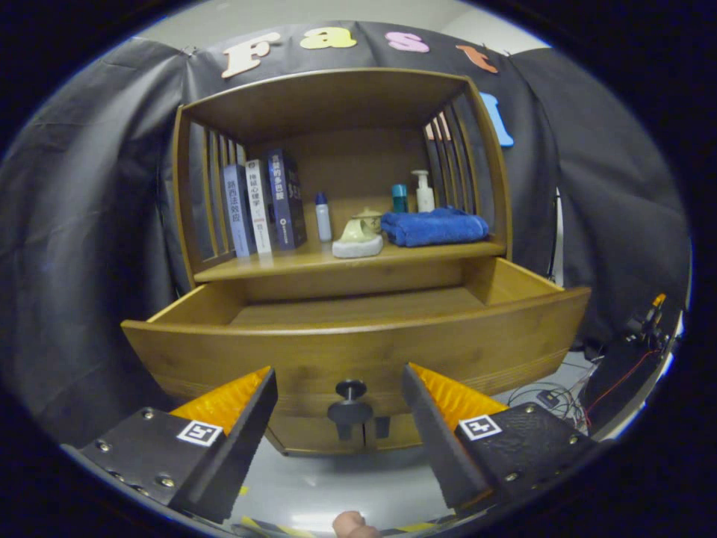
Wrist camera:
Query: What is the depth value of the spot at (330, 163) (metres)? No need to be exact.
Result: 0.65 metres
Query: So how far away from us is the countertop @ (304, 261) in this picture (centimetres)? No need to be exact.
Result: 39 centimetres
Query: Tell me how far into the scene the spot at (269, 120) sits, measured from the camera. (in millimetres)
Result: 466 millimetres
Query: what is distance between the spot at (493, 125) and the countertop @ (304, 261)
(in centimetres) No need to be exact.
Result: 44 centimetres
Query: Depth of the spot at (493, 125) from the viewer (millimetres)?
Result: 306 millimetres
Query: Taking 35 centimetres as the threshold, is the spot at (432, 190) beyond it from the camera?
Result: Yes
